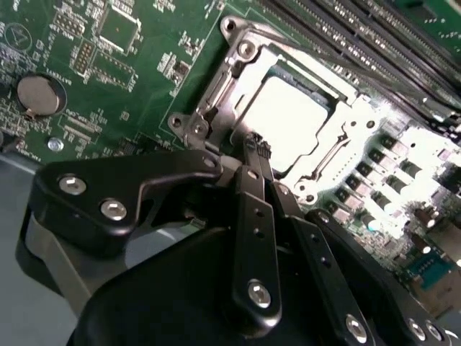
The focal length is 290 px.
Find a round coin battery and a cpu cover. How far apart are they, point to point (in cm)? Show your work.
Round coin battery: pixel (40, 96), depth ≈ 14.2 cm
Cpu cover: pixel (346, 122), depth ≈ 15.6 cm
Difference across the image ≈ 16.0 cm
Depth difference = 15.6 - 14.2 = 1.4 cm
Straight-line distance = √(difference across the image² + depth difference²) = √(16.0² + 1.4²) = 16.1 cm
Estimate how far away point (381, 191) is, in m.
0.18
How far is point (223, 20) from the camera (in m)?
0.14
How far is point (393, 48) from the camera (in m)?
0.14
